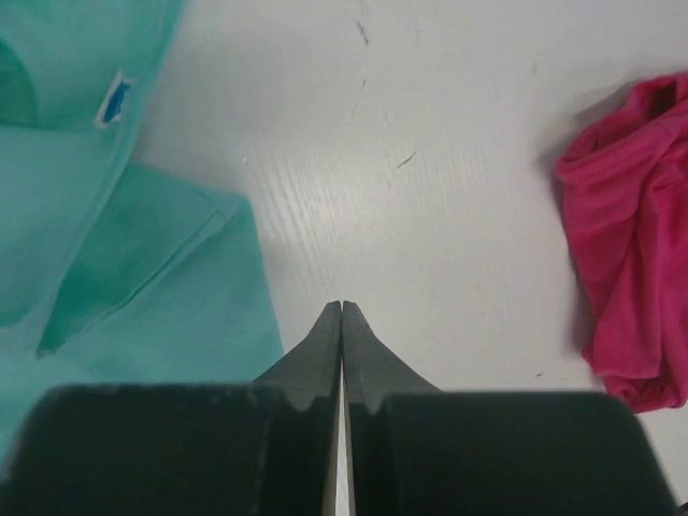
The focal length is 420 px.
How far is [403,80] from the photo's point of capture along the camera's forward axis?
0.723 feet

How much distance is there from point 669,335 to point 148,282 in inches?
11.56

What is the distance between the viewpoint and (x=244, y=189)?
0.21 meters

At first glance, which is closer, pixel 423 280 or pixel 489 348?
pixel 423 280

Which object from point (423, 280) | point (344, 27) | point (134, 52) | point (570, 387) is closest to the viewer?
point (134, 52)

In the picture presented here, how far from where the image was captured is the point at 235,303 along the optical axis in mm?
214

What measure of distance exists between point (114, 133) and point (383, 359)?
16.5 centimetres

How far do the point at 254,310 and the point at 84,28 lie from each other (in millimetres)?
145

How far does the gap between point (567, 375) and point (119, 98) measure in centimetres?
31.6

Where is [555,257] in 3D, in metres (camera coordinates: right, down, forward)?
(0.136, -0.004, 0.270)

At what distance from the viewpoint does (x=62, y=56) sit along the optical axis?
17.6cm

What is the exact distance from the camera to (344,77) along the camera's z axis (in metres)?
0.21

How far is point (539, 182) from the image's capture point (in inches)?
10.07

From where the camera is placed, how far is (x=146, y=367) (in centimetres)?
20.8

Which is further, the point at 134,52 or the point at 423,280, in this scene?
the point at 423,280

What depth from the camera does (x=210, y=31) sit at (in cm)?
19.0

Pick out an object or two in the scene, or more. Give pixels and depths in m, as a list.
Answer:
- magenta t-shirt (634, 247): 0.241 m

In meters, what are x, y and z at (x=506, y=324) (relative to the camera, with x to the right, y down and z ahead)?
(0.104, 0.039, 0.269)
